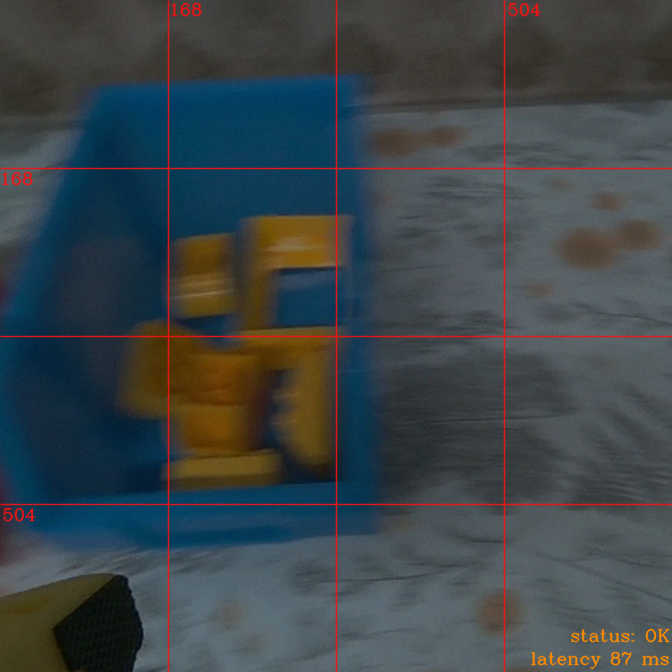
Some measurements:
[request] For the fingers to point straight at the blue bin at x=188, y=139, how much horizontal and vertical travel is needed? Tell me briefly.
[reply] Just 13.8 centimetres to the left and 4.5 centimetres up.
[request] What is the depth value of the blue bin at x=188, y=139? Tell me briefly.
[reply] It's about 35.3 centimetres away.
